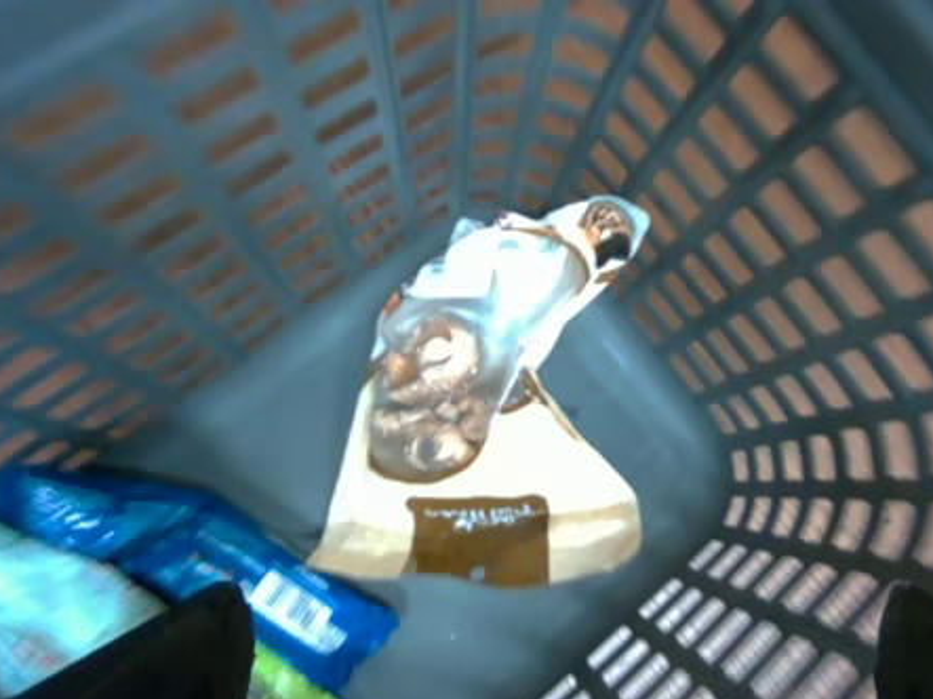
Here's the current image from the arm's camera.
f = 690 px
How far to go forward till I'm level with the basket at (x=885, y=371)?

0.160 m.

Q: how far are the fingertips from the blue packet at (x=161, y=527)?

Roughly 0.281 m.

How much left-right adjustment before the fingers are lined up with the basket?

It comes to 0.124 m right.

